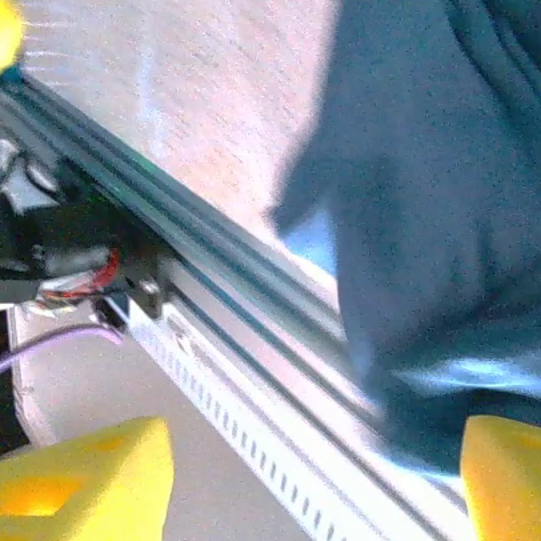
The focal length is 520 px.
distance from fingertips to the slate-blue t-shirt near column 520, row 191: 12.6 cm.
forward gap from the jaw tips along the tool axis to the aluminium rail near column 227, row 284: 23.7 cm.
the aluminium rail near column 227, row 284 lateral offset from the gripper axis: 5.7 cm to the left.
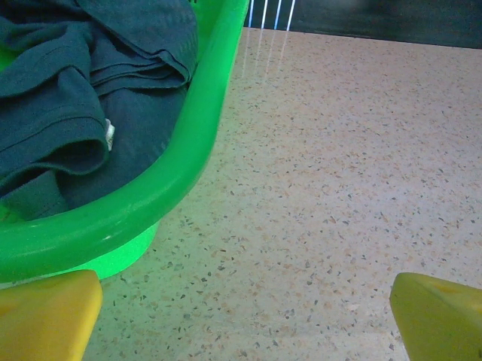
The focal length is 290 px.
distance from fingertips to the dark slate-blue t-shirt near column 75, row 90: 16.1 cm.
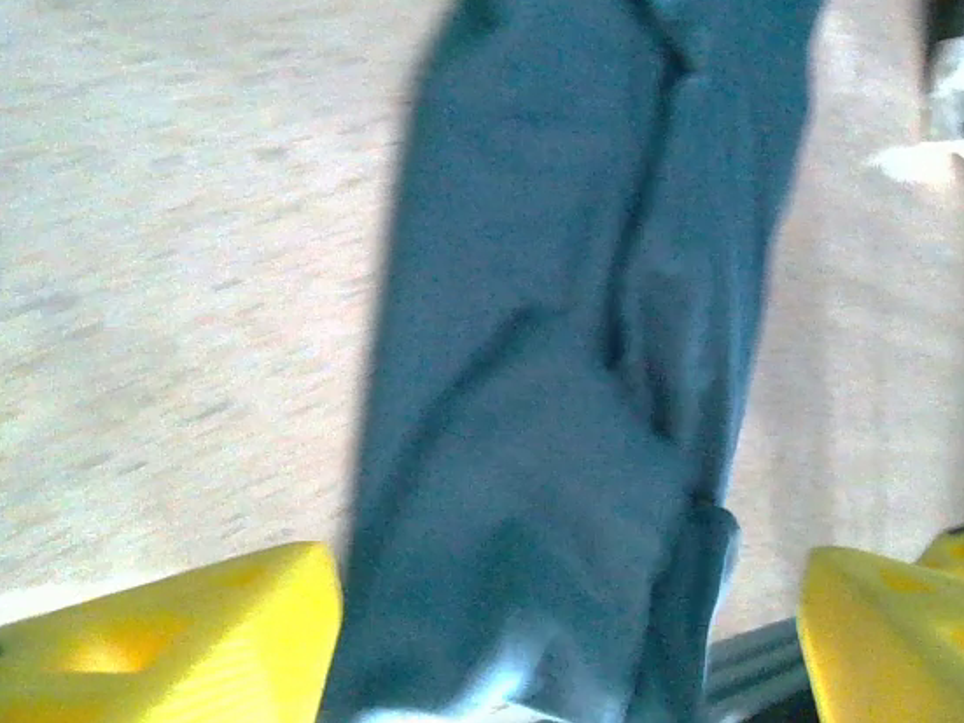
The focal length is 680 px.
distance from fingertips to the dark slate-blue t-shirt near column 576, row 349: 19.0 cm.
